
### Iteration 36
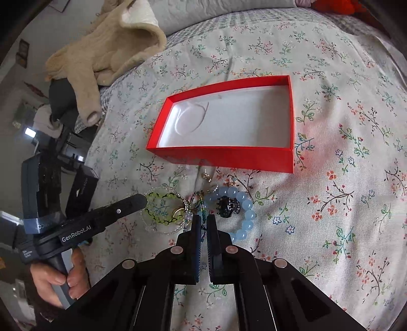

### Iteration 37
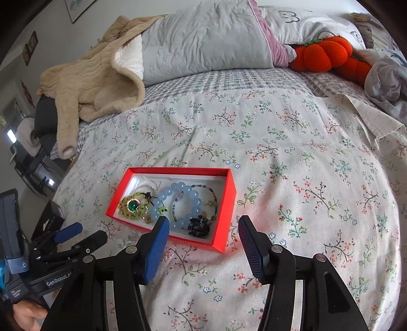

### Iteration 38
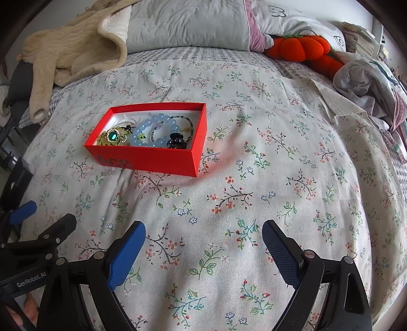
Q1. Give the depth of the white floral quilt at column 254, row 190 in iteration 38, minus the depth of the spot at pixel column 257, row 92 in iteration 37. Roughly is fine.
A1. -13 cm.

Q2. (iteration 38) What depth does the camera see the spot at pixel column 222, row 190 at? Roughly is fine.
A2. 20 cm.

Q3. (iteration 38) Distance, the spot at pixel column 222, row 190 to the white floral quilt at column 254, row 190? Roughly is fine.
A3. 4 cm.

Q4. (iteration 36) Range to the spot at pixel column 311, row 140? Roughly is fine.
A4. 15 cm.

